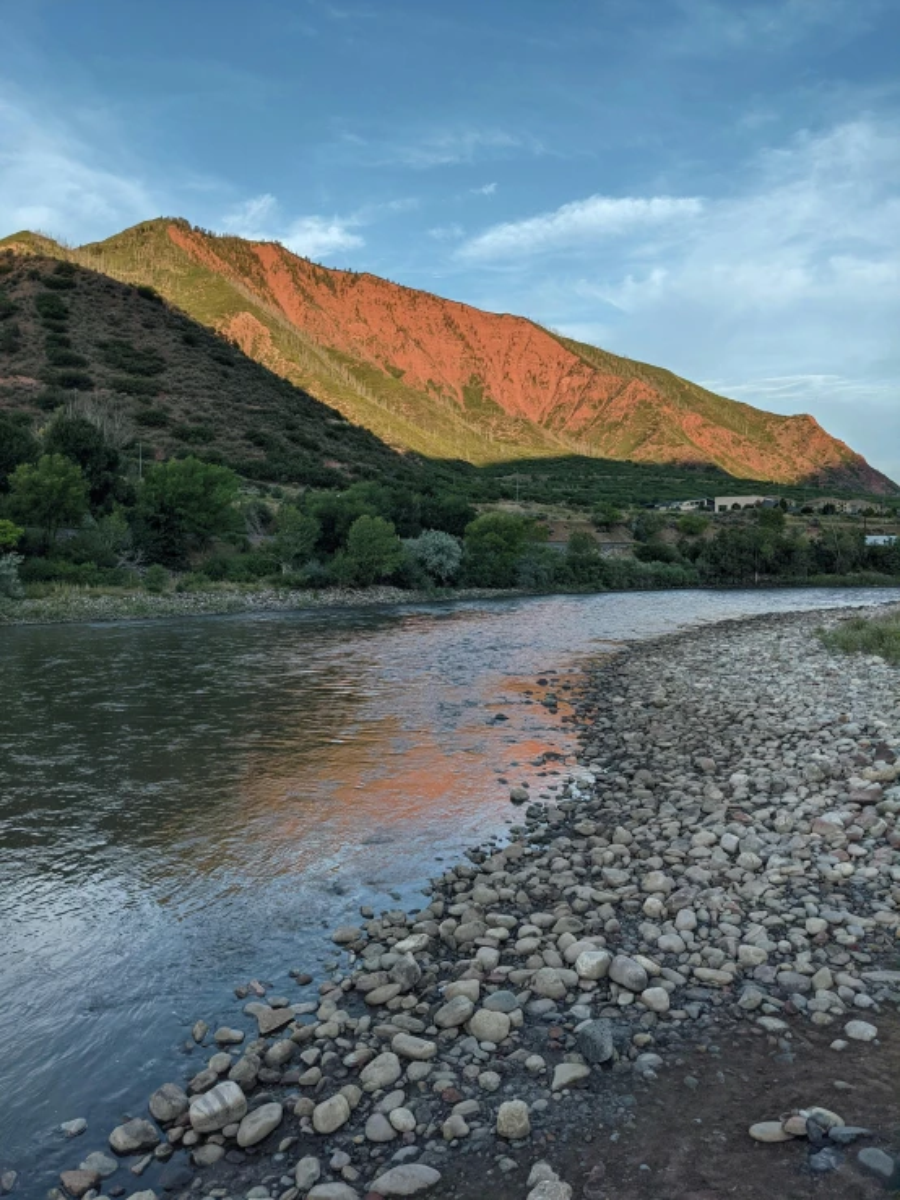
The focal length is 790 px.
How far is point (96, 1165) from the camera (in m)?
4.141
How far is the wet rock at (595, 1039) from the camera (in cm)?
479.3
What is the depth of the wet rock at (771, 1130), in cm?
396.5
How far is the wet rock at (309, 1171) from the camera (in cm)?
394.7
